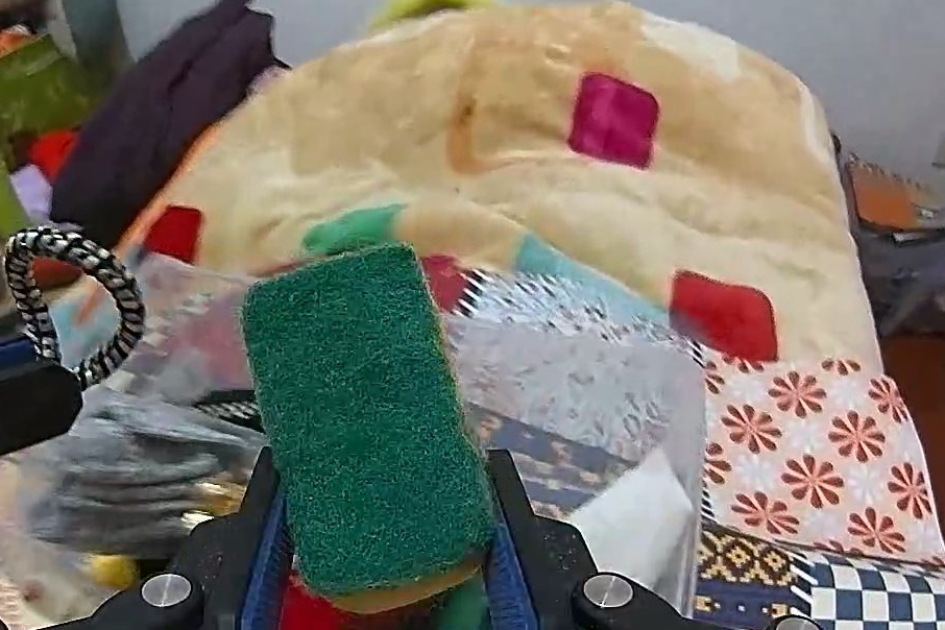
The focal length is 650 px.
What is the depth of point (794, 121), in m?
0.565
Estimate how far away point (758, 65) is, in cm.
59.6
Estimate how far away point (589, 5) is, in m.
0.640
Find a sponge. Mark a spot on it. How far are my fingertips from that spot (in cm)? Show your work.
Where the fingertips would meet: at (384, 491), depth ≈ 12.9 cm
Sponge: at (359, 402), depth ≈ 11.2 cm
Ahead = object depth - fingertip depth = 11.2 - 12.9 = -1.7 cm
Right of the fingertips ≈ -0.4 cm
Down from the fingertips ≈ -2.1 cm
Total distance = sqrt(ahead^2 + right^2 + down^2) = sqrt((-1.7)^2 + (-0.4)^2 + (-2.1)^2) = 2.7 cm
